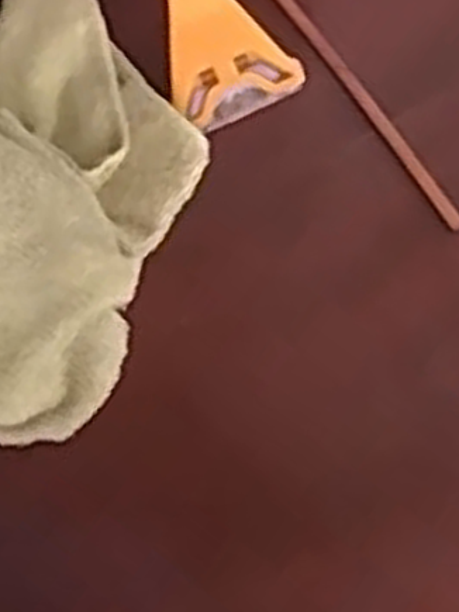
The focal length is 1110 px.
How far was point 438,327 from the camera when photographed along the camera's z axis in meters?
0.50

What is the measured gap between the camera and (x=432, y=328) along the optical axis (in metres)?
0.50

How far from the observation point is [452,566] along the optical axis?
1.539ft

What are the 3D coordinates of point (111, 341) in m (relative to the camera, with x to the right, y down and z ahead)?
(-0.047, 0.014, 0.450)

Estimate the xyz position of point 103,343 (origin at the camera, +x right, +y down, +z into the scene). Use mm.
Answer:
(-50, 15, 447)

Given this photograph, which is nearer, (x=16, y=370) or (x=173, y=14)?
(x=16, y=370)

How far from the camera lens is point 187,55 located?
471 mm

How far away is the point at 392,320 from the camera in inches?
19.63

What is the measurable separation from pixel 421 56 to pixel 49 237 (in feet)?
0.68

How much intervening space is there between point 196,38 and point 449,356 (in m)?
0.18

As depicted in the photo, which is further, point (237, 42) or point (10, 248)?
point (237, 42)

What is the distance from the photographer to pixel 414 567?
1.540 feet

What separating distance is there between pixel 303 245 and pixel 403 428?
0.295 ft

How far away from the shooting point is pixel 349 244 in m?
0.50

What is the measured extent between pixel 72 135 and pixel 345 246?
132 mm

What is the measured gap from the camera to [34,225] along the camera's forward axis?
43.3cm

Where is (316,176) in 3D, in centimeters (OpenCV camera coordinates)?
(3.9, -5.9, 50.2)

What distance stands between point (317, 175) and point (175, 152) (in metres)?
0.07

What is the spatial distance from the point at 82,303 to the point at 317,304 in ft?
0.39

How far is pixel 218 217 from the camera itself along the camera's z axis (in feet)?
1.64

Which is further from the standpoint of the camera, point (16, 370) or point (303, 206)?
point (303, 206)
